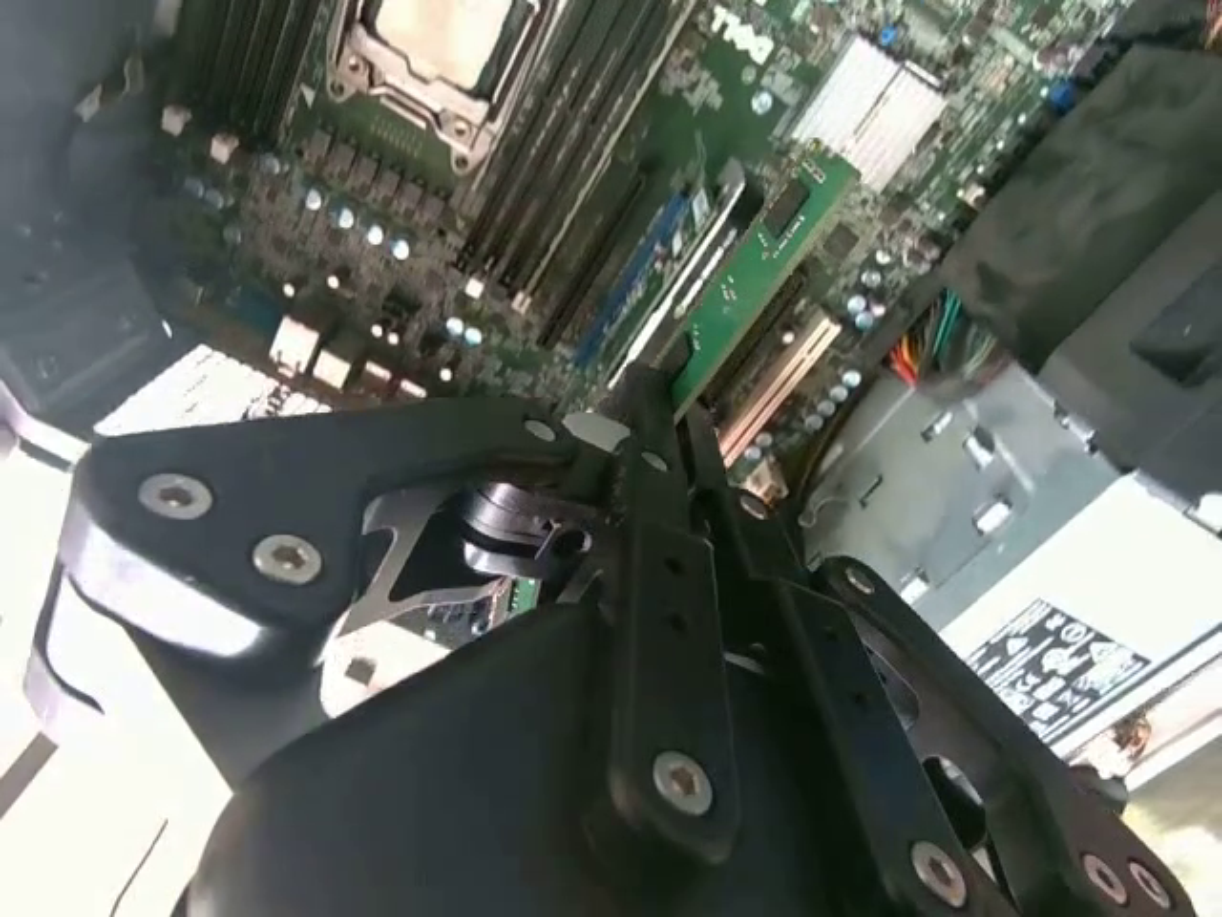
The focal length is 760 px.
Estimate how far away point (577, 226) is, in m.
0.326
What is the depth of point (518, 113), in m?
0.303
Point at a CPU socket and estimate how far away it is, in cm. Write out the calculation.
Location: (447, 65)
Opposite edges: (329, 86), (522, 86)
Span in the image = 522 − 329 = 193 px
True span ≈ 7.9 cm
Distance from the camera = focal length × true span ÷ span in the image = 760 × 7.9 ÷ 193 = 31.1 cm
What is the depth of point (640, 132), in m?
0.305
